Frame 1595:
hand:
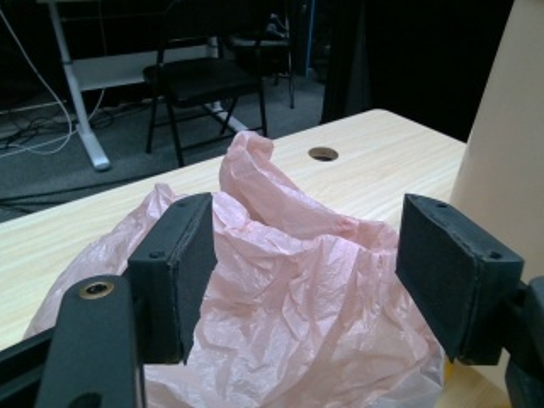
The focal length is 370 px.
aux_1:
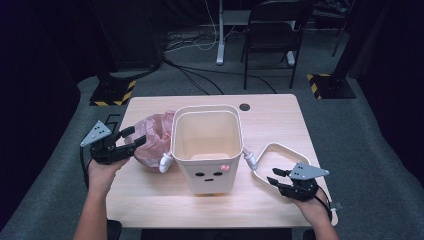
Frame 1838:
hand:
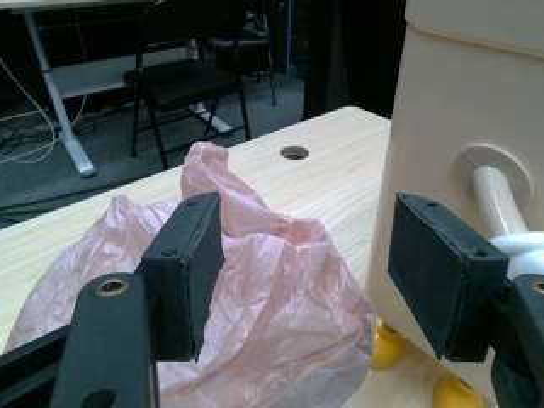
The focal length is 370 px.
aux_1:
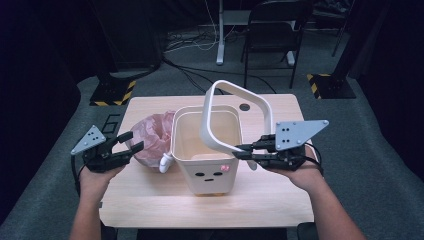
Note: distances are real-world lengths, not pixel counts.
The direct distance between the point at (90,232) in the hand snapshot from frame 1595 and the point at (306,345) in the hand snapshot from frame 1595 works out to 37.3 centimetres.
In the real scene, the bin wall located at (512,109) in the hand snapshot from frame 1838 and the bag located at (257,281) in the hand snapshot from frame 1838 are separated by 13.2 centimetres, point to point.
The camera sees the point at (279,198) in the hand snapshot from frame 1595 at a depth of 19.5 centimetres.
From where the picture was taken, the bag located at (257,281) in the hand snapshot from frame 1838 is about 17.5 centimetres away.
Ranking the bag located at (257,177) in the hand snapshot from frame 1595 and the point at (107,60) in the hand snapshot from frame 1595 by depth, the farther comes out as the point at (107,60) in the hand snapshot from frame 1595.
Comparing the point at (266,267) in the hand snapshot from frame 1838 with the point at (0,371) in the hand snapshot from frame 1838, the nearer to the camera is the point at (0,371) in the hand snapshot from frame 1838.
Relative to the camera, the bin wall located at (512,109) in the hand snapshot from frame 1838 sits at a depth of 14.8 centimetres.
